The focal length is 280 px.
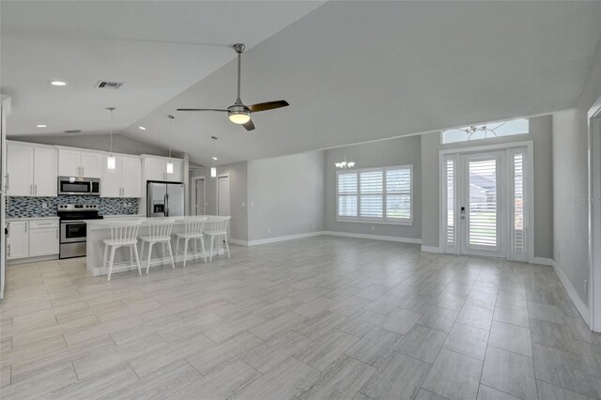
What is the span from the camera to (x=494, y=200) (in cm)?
584

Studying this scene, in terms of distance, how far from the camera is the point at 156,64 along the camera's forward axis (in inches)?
127

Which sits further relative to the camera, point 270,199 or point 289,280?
point 270,199

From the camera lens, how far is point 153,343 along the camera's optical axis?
2535 mm

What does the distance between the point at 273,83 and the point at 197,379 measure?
369 cm

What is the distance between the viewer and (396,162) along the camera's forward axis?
8.72 m

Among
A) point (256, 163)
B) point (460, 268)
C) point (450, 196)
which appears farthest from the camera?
point (256, 163)

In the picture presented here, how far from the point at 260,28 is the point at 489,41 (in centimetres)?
225

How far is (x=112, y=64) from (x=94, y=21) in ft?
3.11

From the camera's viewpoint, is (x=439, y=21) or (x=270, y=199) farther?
(x=270, y=199)

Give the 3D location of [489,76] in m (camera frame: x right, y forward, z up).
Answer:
(2.18, 3.19, 1.42)

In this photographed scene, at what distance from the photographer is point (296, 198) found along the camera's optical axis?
949 cm

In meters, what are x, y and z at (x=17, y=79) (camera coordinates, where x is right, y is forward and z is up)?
(-3.19, 3.12, 1.36)

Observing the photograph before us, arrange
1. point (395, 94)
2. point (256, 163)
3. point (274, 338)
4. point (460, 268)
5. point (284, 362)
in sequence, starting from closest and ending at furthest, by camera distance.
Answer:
1. point (284, 362)
2. point (274, 338)
3. point (395, 94)
4. point (460, 268)
5. point (256, 163)

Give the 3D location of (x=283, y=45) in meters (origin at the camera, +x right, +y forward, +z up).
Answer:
(-0.21, 3.28, 1.82)

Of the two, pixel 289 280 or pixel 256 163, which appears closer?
pixel 289 280

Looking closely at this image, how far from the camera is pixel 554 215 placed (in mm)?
5109

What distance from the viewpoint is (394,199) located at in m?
8.73

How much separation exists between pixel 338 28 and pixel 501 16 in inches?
57.3

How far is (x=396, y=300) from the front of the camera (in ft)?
11.8

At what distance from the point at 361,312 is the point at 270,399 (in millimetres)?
1660

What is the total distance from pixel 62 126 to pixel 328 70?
5.54m

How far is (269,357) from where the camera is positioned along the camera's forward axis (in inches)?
90.5
